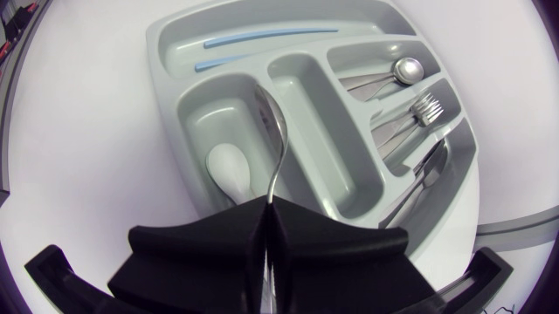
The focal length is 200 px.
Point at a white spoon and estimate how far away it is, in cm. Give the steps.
Location: (229, 166)
Opposite edges: (214, 180), (248, 165)
Apparent size = √((248 - 214)² + (180 - 165)²) = 37 px
Real size ≈ 2.7 cm
Depth = focal length · real size / apparent size = 200 · 2.7 / 37 = 14.6 cm
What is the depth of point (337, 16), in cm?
22.1
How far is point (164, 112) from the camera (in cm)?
11.4
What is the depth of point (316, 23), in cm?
21.8
